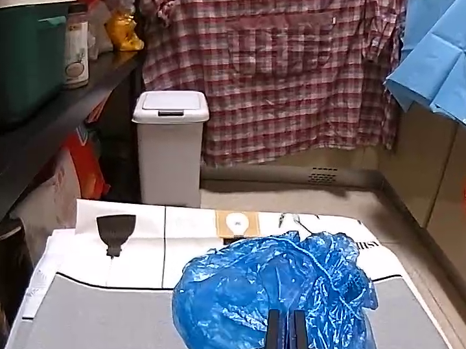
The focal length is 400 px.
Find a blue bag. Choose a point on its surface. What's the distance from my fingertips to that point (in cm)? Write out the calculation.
Where the fingertips would meet: pixel (287, 326), depth: about 13.1 cm
Blue bag: pixel (227, 289), depth: about 14.2 cm
Forward = object depth - fingertip depth = 14.2 - 13.1 = 1.1 cm
Right of the fingertips: about -2.1 cm
Down from the fingertips: about -1.0 cm
Distance = sqrt(forward^2 + right^2 + down^2) = sqrt(1.1^2 + (-2.1)^2 + (-1.0)^2) = 2.6 cm
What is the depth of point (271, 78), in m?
1.137
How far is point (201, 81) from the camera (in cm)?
110.1
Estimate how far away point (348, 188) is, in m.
1.445
